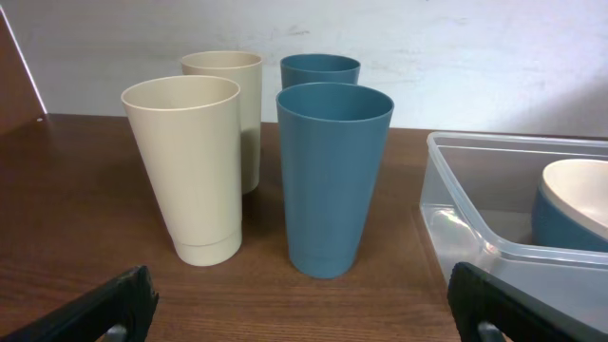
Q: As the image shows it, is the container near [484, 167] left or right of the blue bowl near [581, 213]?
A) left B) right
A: A
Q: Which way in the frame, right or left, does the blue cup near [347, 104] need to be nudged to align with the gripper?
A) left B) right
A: A
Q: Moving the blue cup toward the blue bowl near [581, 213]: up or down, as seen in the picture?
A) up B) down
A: B
